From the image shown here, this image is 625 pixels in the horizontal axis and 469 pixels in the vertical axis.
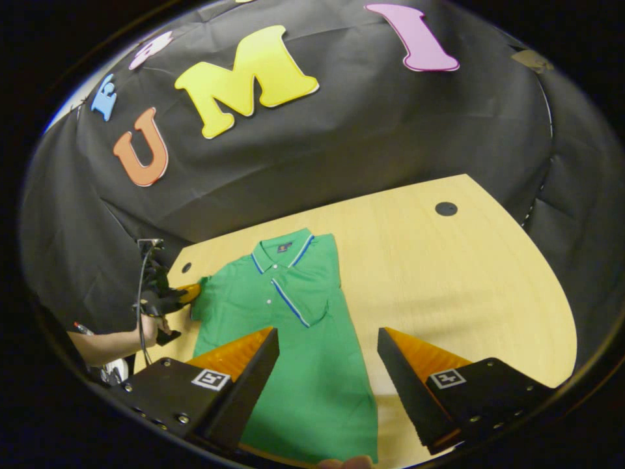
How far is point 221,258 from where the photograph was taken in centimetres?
61.7

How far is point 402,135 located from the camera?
1.411 ft

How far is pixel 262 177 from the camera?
56.9 cm

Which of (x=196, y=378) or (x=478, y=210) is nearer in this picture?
(x=196, y=378)

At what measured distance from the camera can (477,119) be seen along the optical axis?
0.334 m

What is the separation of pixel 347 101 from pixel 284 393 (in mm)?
664

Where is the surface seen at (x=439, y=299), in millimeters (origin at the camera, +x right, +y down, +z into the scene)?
(202, 117, 274)

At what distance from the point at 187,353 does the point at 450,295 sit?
0.580 meters

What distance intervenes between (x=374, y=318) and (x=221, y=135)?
61.0 centimetres

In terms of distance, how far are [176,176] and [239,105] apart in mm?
345

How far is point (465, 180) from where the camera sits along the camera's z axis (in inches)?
18.30

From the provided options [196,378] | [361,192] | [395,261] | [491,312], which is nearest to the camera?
[196,378]

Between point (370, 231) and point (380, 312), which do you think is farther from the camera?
point (370, 231)

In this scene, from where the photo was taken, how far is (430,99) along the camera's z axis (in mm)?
338

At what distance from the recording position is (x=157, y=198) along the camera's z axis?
2.080 ft

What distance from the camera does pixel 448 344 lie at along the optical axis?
0.693 feet

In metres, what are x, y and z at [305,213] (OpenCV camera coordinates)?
(-0.023, -0.070, 0.627)

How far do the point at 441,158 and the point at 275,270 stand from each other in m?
0.549

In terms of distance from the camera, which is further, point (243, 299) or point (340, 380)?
point (243, 299)

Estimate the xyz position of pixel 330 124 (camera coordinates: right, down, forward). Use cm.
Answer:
(3.8, -30.1, 43.7)

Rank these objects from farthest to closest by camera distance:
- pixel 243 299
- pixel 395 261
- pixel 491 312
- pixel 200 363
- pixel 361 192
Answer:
pixel 361 192
pixel 243 299
pixel 395 261
pixel 491 312
pixel 200 363

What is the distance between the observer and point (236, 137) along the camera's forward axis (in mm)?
484

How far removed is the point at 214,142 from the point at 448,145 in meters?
0.642
